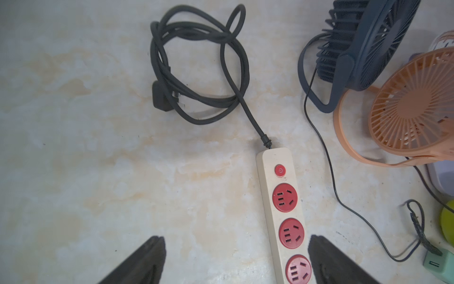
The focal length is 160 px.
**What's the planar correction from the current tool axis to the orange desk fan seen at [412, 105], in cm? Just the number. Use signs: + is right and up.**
(23.8, 4.3)

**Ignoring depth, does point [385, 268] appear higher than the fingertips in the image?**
no

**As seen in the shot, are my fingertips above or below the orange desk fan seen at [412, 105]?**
below

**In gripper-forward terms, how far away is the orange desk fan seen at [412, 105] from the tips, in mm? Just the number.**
148

